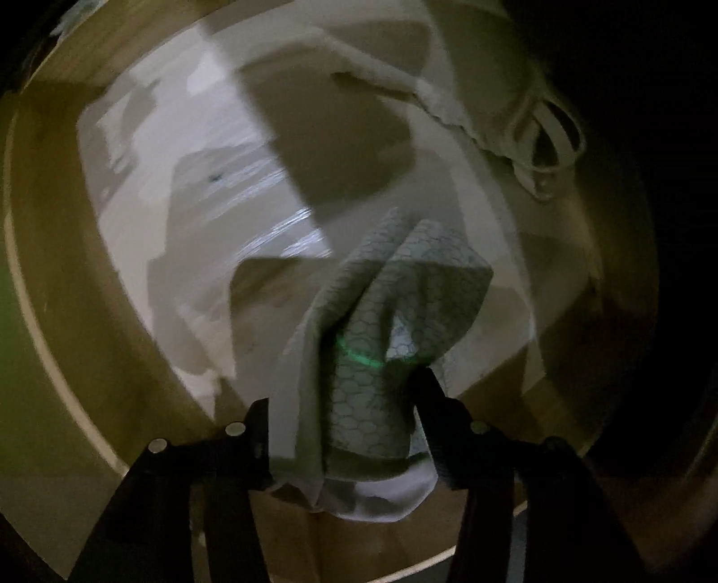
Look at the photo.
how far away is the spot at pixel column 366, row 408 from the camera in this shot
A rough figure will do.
Roughly 9 centimeters from the viewpoint.
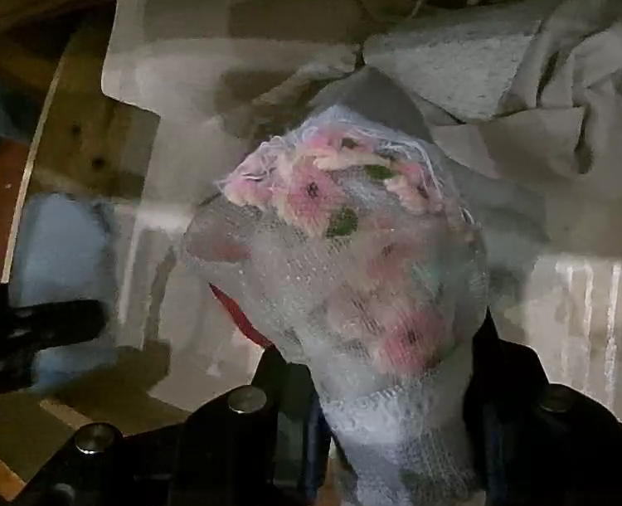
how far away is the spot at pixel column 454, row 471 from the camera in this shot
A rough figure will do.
Roughly 9 centimeters from the viewpoint.
